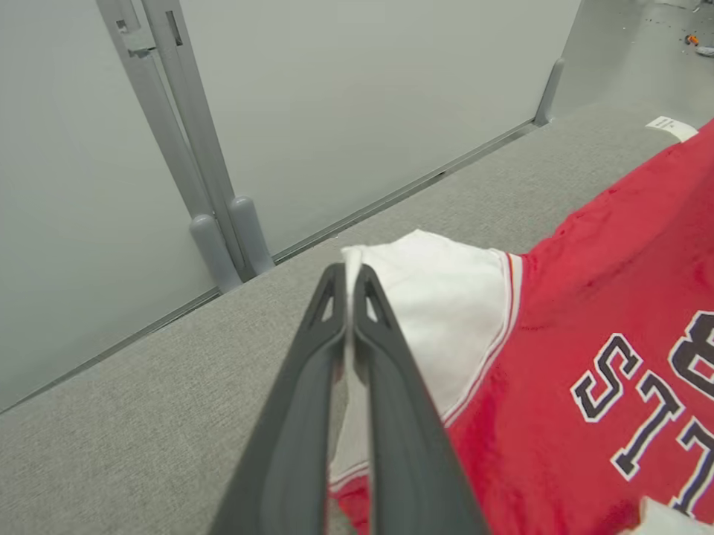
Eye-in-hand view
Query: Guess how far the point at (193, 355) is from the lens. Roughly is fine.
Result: 26cm
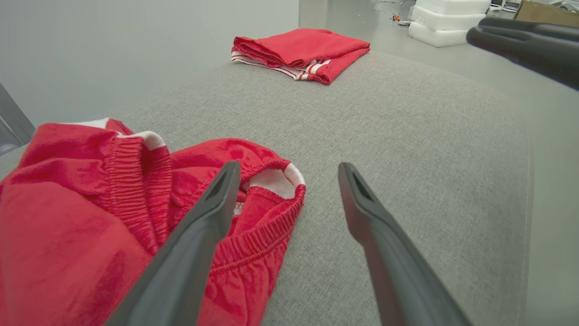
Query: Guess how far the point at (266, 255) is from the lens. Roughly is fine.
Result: 14cm
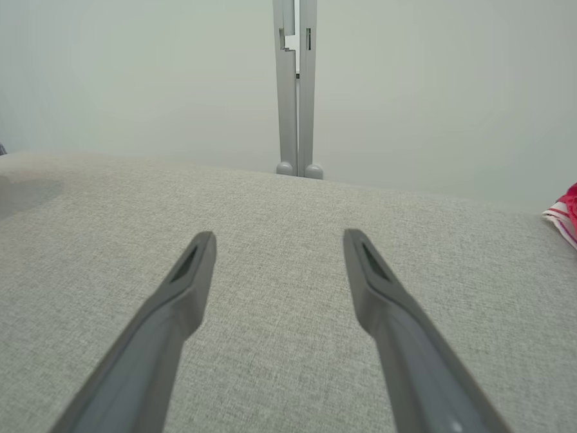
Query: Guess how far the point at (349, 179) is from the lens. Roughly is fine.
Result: 71cm
